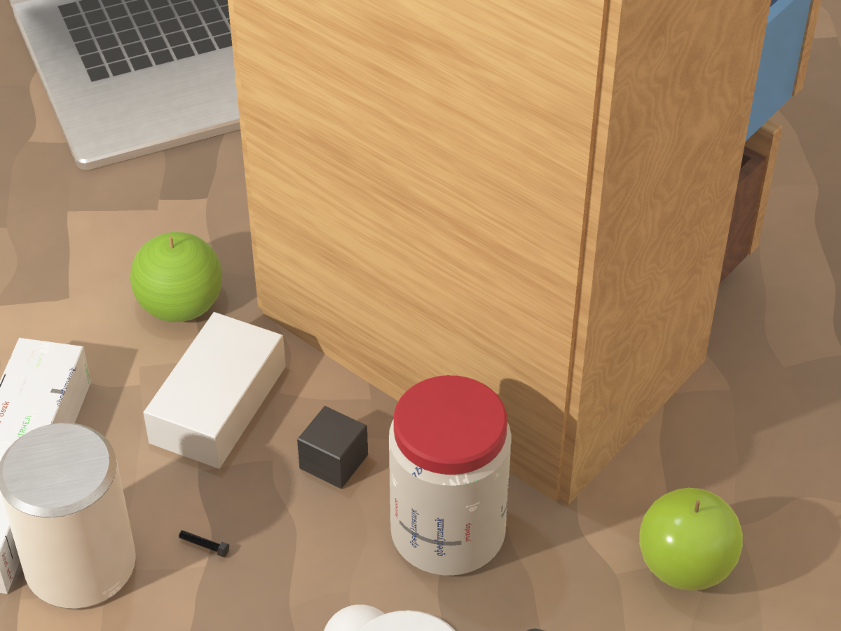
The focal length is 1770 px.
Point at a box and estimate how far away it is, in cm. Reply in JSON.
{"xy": [215, 390], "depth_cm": 124.1}
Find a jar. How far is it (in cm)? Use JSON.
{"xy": [449, 475], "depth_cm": 109.9}
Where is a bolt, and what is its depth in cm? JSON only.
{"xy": [205, 543], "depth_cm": 118.9}
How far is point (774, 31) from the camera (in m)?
1.170
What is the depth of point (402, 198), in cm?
112.5
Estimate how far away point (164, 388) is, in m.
1.241
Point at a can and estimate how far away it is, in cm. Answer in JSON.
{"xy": [68, 514], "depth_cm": 108.3}
